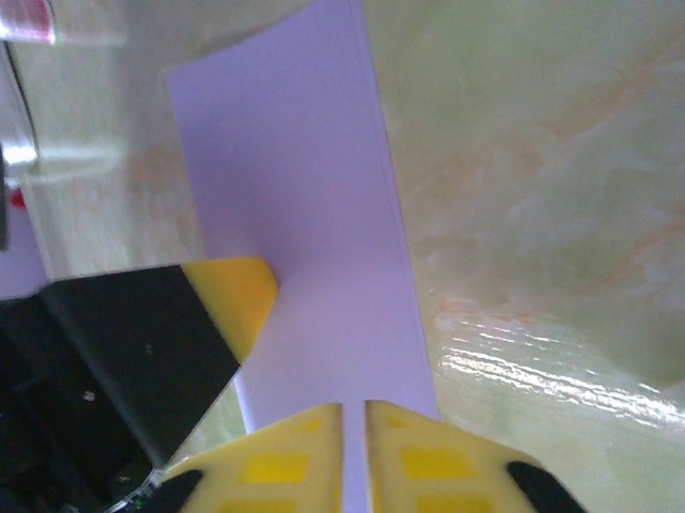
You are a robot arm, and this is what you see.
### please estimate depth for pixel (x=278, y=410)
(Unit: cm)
21.2 centimetres

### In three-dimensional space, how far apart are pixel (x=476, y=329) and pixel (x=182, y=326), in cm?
8.5 centimetres

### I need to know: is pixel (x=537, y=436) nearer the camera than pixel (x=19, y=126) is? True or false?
true

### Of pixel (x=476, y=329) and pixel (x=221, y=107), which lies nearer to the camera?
pixel (x=476, y=329)

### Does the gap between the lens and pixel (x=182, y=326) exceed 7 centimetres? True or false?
true

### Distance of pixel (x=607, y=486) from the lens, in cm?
10.5 centimetres

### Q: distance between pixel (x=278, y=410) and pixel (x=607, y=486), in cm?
14.8 centimetres

